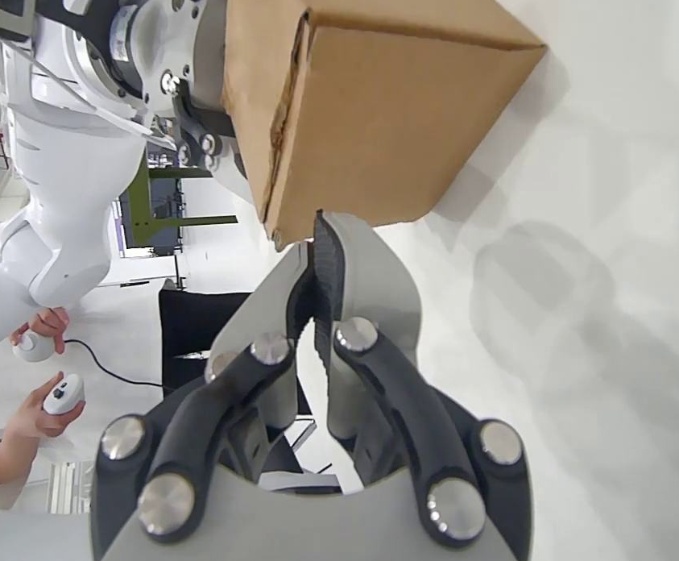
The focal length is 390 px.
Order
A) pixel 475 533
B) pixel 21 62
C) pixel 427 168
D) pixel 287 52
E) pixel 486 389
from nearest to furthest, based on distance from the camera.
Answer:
pixel 475 533 → pixel 287 52 → pixel 427 168 → pixel 486 389 → pixel 21 62

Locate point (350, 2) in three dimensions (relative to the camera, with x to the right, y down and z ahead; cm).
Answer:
(0.3, -6.9, 8.6)

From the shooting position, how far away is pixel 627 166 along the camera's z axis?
3.75 inches

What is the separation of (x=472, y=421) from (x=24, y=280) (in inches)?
20.61

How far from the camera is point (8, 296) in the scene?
0.43 metres

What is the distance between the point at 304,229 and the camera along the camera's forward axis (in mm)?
147

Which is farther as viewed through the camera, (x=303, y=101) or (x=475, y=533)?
(x=303, y=101)

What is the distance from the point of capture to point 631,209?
97mm

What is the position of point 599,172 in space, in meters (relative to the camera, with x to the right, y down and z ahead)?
(0.073, -0.030, 0.102)

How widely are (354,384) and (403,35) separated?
0.281 ft

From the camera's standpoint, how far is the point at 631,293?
0.335ft

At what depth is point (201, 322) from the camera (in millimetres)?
851

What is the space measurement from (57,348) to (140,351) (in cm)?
15.4

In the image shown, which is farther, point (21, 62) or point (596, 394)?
point (21, 62)

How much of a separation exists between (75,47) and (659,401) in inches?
12.40

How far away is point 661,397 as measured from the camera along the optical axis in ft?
0.33

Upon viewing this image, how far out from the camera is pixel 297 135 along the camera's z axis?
0.11 m

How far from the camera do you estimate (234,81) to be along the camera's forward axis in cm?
14.4

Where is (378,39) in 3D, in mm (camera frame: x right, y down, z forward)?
(10, -60, 89)

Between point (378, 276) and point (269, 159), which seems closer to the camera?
point (378, 276)

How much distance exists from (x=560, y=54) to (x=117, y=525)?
0.496 feet

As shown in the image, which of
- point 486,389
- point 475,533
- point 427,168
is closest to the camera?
point 475,533

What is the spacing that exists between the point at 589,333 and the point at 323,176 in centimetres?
9.6
